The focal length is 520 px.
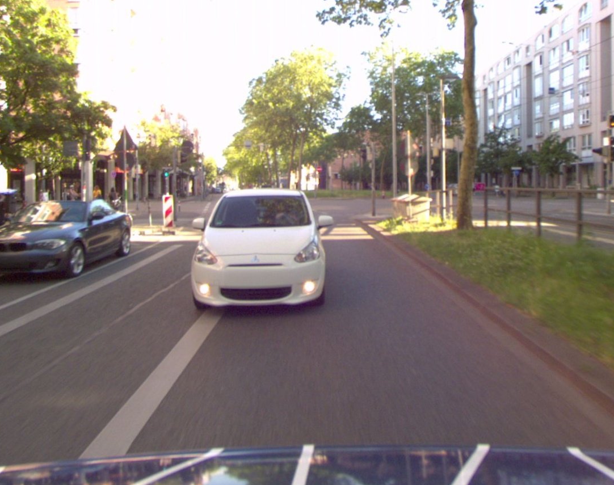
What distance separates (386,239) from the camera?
1367 centimetres

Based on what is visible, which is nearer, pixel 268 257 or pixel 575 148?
pixel 268 257

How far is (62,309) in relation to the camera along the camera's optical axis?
7.38m

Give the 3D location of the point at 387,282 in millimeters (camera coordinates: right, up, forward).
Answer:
(1307, -625, 8452)

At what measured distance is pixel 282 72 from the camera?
60513mm

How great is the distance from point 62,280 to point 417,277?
6.00 meters

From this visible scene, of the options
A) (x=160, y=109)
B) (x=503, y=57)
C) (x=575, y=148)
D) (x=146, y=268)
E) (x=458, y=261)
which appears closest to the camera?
(x=458, y=261)

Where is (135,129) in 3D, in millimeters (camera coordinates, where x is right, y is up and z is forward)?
(-16118, 10814, 48050)

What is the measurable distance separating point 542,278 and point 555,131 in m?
59.9

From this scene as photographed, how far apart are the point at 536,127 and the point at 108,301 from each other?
66300 millimetres

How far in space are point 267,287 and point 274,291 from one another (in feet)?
0.43

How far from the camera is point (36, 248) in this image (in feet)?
28.0

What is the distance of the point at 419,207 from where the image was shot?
1716 cm

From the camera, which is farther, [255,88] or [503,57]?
[503,57]

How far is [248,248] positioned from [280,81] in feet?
197

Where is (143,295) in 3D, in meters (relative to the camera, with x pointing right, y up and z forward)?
(-2.53, -0.79, 8.21)

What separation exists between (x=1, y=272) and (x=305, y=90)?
56.1 metres

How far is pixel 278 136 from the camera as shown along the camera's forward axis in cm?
6560

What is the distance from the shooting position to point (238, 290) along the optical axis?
19.3ft

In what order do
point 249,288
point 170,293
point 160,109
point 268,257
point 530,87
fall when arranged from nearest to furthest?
point 249,288 < point 268,257 < point 170,293 < point 160,109 < point 530,87

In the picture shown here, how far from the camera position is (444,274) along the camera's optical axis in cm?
853

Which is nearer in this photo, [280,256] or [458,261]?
[280,256]

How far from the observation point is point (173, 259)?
38.8 ft
